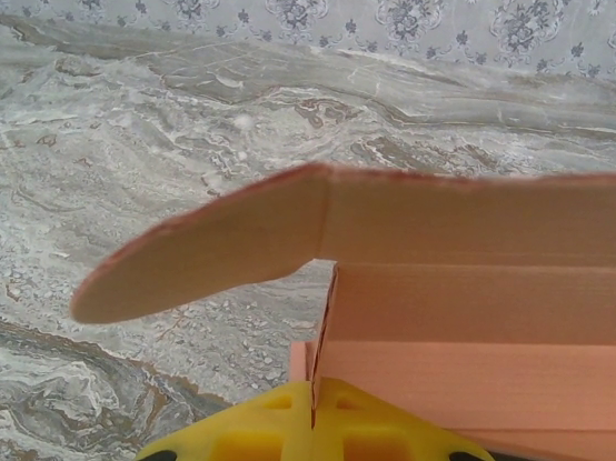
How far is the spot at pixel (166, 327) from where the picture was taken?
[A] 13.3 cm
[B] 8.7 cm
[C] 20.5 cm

C

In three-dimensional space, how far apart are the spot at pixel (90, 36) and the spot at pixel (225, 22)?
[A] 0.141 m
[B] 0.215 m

A

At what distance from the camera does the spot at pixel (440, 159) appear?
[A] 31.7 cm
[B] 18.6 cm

A

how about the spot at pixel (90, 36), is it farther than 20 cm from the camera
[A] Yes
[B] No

A

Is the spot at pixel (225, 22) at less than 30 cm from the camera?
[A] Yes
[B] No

B

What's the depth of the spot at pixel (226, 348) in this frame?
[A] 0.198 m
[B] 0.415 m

A

